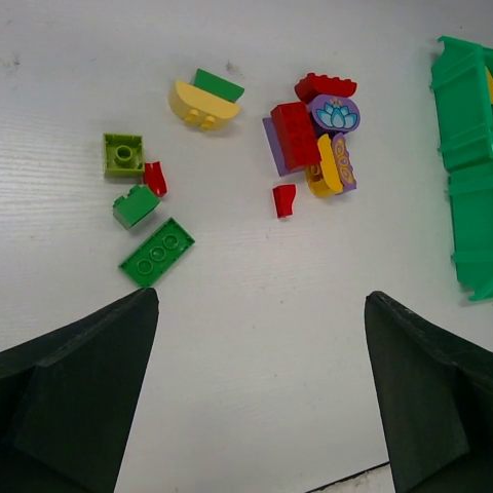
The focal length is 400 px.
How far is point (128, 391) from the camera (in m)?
0.121
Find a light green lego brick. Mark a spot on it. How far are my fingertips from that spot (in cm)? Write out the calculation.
Where the fingertips would meet: pixel (258, 298), depth: about 14.9 cm
Light green lego brick: pixel (123, 149), depth: about 33.6 cm
Forward = object depth - fingertip depth = 33.6 - 14.9 = 18.7 cm
Right of the fingertips: about -12.0 cm
Down from the fingertips: about -10.4 cm
Straight-line distance = sqrt(forward^2 + right^2 + down^2) = sqrt(18.7^2 + (-12.0)^2 + (-10.4)^2) = 24.5 cm
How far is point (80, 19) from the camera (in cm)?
34.8
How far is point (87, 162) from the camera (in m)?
0.340
